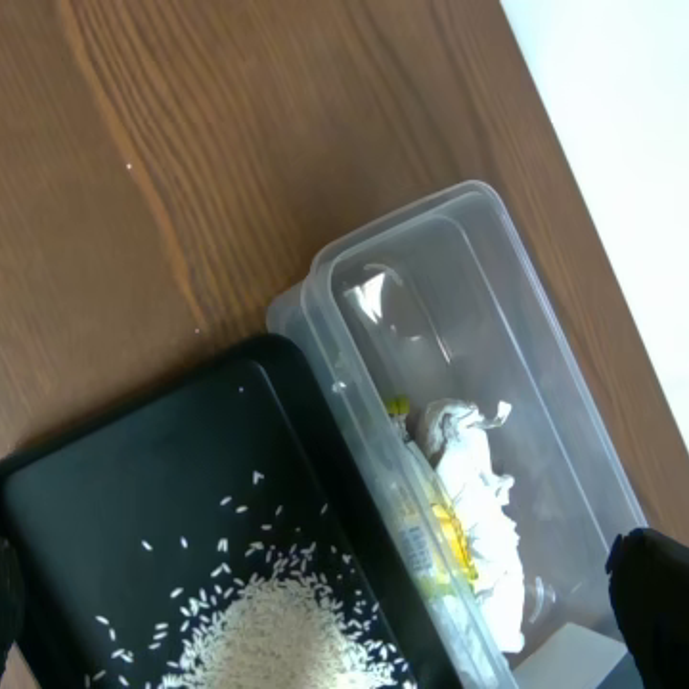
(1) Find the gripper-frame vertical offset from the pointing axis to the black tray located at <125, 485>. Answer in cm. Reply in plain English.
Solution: It's 14.4 centimetres down in the gripper's frame.
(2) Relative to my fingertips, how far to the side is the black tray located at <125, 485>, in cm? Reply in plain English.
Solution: It's 10.0 centimetres left.
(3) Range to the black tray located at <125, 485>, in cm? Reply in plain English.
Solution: Somewhere near 33.7 centimetres.
